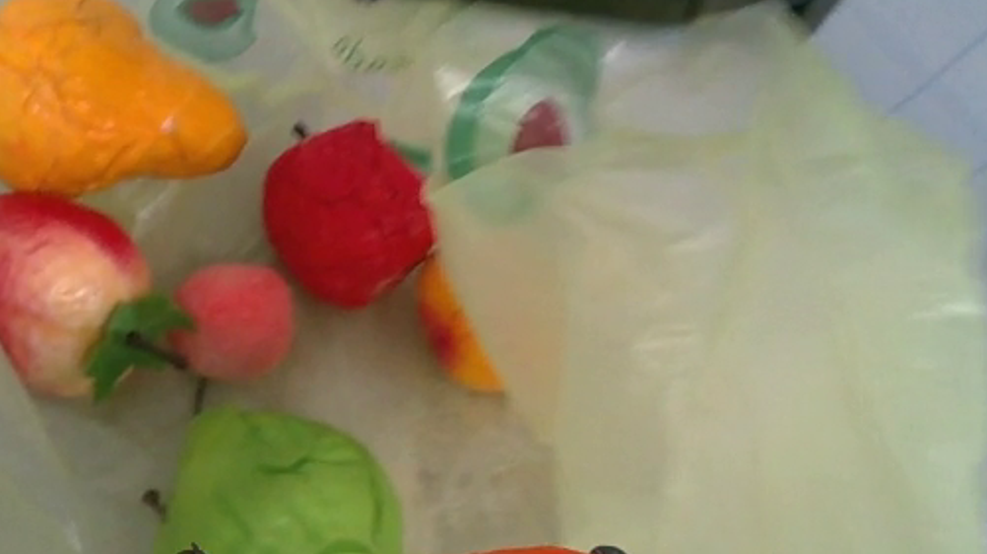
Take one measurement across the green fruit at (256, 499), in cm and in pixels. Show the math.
Physical span ≈ 6.3 cm
Endpoints: (172, 491), (399, 514)
Apparent span = √((399 - 172)² + (514 - 491)²) = 228 px
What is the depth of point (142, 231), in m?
0.293
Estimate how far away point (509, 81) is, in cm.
15.1
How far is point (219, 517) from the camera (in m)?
0.193
